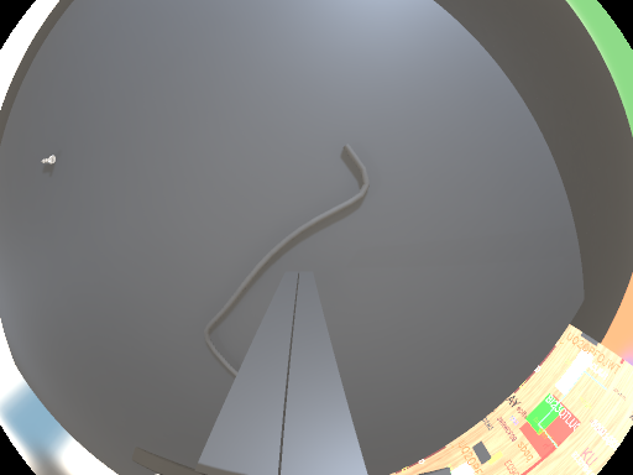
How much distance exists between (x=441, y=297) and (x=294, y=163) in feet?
0.478

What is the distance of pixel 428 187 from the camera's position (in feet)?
0.460

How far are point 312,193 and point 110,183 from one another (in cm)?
17.2

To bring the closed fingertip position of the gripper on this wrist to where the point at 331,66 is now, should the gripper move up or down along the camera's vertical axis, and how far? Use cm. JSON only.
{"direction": "up", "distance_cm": 13.9}

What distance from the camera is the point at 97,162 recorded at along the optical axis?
0.130 metres

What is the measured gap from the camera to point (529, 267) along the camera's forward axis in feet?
0.506

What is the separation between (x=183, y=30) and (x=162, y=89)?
6.1 centimetres

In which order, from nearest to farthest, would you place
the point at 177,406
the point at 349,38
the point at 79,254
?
the point at 349,38 < the point at 79,254 < the point at 177,406

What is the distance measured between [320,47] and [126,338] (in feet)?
1.016

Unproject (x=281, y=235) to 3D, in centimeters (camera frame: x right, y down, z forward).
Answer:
(-2.2, -0.1, 14.5)

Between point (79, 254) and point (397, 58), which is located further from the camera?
point (79, 254)

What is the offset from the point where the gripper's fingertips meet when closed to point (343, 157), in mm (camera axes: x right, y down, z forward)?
(26, -73, 4)

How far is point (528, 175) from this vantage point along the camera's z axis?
0.453ft

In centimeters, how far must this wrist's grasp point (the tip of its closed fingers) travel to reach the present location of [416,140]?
11.7

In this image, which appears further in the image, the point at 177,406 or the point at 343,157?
the point at 177,406

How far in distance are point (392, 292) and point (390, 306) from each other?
0.43 inches

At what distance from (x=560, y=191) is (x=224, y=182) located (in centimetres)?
32.2

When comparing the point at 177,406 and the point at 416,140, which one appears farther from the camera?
the point at 177,406

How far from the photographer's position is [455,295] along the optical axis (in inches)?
6.13

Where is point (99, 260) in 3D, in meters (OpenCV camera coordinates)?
(-0.204, 0.022, 0.146)

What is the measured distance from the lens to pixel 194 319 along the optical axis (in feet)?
0.511

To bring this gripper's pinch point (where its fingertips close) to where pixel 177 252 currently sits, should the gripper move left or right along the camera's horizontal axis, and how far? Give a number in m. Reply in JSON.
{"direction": "left", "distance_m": 0.092}

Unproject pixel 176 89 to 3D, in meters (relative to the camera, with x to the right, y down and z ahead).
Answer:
(-0.105, -0.110, 0.123)

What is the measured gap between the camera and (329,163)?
0.449ft

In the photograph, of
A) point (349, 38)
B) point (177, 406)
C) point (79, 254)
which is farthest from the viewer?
point (177, 406)

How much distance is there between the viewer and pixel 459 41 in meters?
0.116

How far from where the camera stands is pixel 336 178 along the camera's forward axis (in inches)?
5.46
